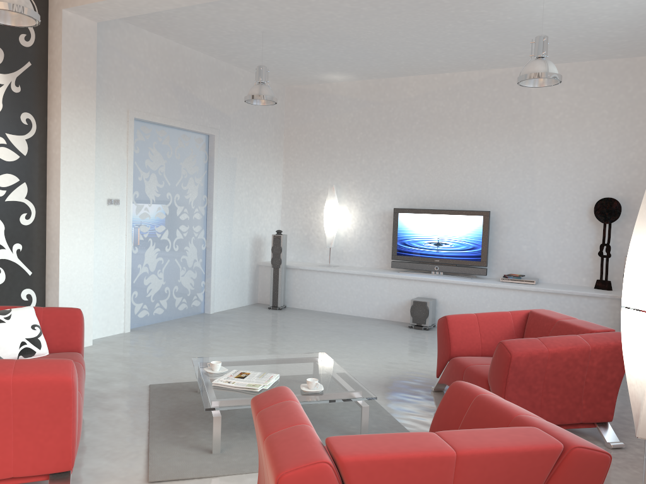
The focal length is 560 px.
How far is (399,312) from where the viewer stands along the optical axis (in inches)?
304

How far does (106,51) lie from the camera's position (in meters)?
6.00

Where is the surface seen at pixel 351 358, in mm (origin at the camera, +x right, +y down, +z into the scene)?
(292, 1184, 5691)

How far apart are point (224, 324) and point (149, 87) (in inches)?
119

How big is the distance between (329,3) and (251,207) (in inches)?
148

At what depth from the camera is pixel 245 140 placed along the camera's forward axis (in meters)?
8.30

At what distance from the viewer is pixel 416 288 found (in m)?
7.59

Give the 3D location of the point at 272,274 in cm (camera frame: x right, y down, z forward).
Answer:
(-74, 48, 828)

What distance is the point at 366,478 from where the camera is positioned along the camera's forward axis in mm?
1725

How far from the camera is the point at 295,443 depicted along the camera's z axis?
1843mm

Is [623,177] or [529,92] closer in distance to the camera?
[623,177]

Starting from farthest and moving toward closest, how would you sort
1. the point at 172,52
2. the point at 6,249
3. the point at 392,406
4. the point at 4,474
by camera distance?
the point at 172,52 → the point at 6,249 → the point at 392,406 → the point at 4,474

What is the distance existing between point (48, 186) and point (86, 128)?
69 cm

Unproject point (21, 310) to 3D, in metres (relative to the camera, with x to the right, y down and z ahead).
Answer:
(-2.14, 0.48, 3.96)

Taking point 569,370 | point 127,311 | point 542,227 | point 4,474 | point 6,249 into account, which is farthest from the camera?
point 542,227

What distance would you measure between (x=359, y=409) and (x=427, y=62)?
4.98 metres

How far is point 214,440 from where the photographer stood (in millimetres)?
3334

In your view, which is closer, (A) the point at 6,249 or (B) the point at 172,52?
(A) the point at 6,249

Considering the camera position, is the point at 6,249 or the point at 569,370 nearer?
the point at 569,370

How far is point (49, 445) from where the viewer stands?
9.05 ft

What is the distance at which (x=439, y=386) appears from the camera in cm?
467

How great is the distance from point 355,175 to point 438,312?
2.52 m

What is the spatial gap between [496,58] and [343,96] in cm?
246
